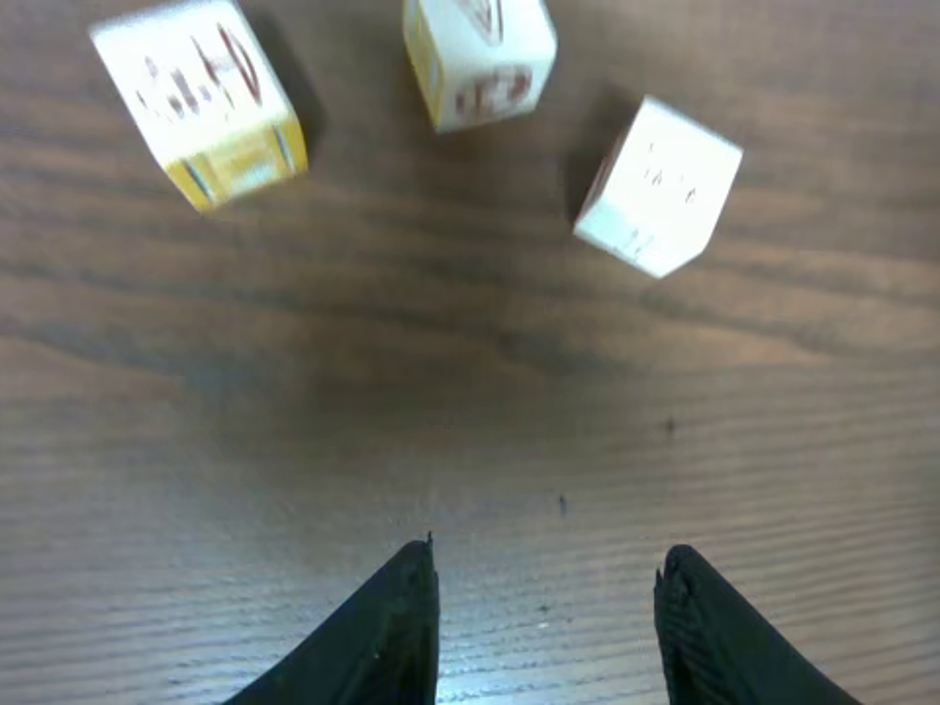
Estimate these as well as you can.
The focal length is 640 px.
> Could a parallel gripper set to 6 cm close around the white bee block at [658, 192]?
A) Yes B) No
A) Yes
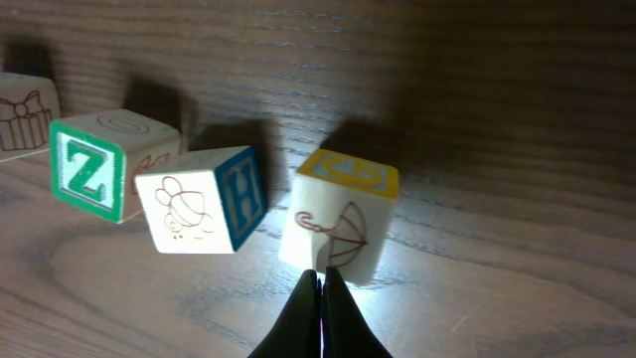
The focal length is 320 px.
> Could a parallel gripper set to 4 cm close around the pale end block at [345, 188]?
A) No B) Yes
B) Yes
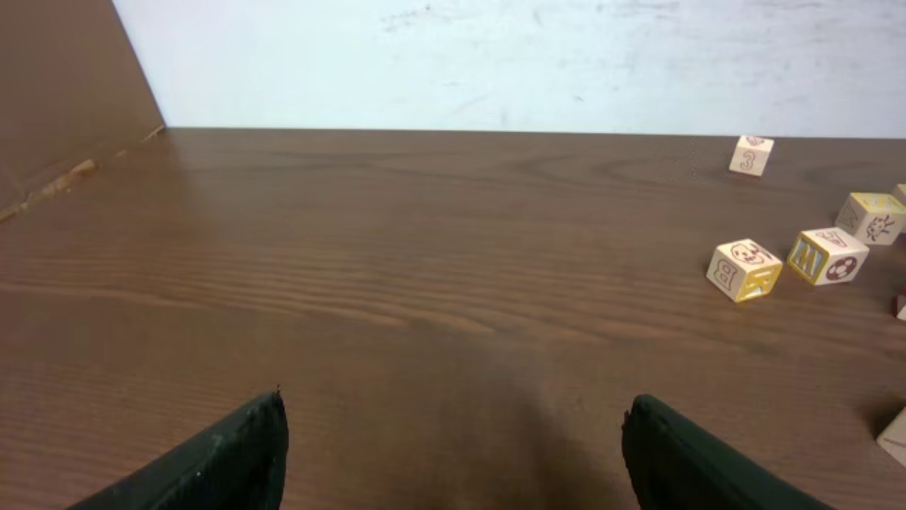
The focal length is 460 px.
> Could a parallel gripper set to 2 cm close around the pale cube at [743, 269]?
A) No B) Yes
A) No
